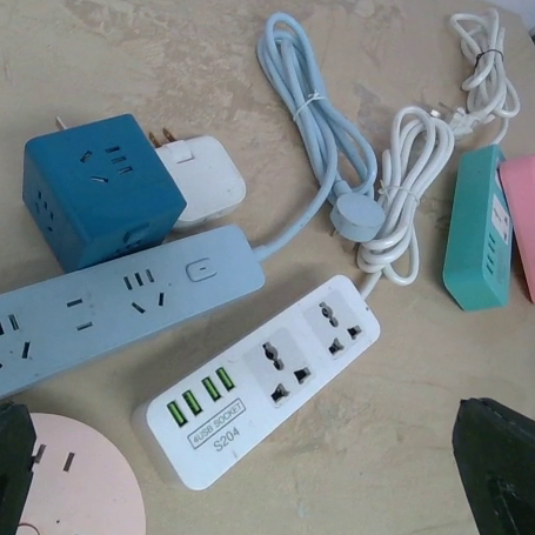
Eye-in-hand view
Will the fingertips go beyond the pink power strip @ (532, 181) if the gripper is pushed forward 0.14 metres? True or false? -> False
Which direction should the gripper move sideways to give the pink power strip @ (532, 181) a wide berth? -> left
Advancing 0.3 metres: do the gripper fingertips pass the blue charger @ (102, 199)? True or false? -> True
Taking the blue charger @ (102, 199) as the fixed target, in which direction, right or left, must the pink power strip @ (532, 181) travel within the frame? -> left
